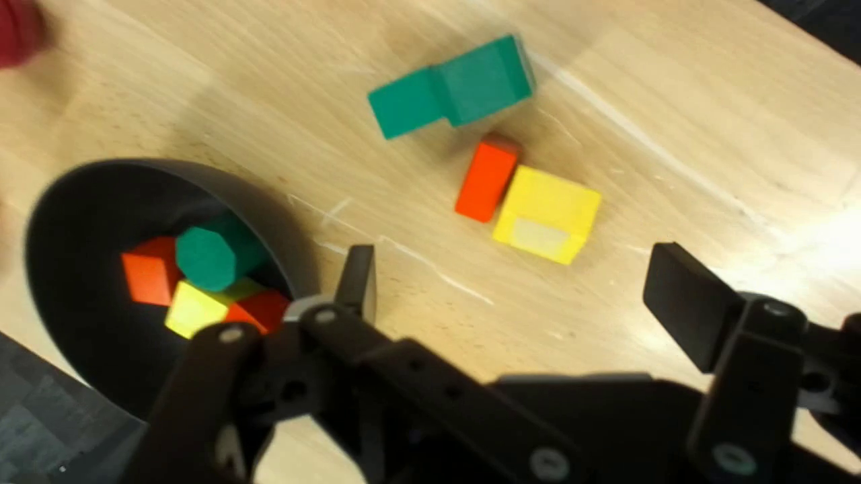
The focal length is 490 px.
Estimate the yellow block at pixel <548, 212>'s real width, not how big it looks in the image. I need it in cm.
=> 4.0 cm
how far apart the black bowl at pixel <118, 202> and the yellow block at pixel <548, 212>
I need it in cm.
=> 24.1 cm
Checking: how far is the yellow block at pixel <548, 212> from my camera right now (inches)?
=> 8.8 in
